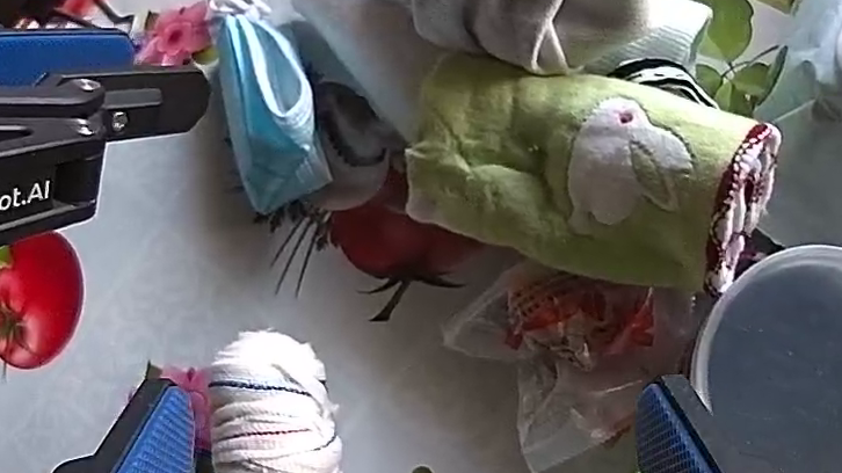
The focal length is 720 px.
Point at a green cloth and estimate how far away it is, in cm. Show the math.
Position in the image: (594, 176)
Edges: (548, 265), (596, 76)
Span in the image = √((596 - 548)² + (265 - 76)²) = 195 px
Actual span ≈ 5.8 cm
Depth = focal length × actual span / span in the image = 720 × 5.8 / 195 = 21.4 cm
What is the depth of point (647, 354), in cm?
21.4
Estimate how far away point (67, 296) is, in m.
0.297
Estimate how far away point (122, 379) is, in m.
0.277
